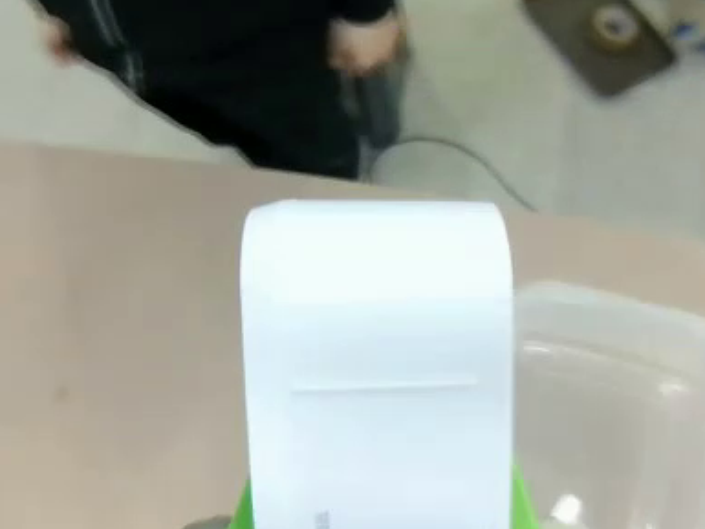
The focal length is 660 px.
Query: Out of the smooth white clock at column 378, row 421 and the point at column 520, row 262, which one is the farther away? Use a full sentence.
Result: Between the smooth white clock at column 378, row 421 and the point at column 520, row 262, the more distant from the lens is the point at column 520, row 262.
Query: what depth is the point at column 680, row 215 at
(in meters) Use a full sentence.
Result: The point at column 680, row 215 has a depth from the camera of 1.455 m.
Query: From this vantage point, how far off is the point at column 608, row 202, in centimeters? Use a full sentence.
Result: The point at column 608, row 202 appears at a camera distance of 148.4 cm.
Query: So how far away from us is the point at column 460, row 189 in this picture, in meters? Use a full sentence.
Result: The point at column 460, row 189 has a depth from the camera of 1.530 m.
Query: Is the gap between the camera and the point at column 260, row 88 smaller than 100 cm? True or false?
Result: true
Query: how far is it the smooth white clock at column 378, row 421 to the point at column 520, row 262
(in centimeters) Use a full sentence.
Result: The smooth white clock at column 378, row 421 and the point at column 520, row 262 sit about 47.6 cm from each other.
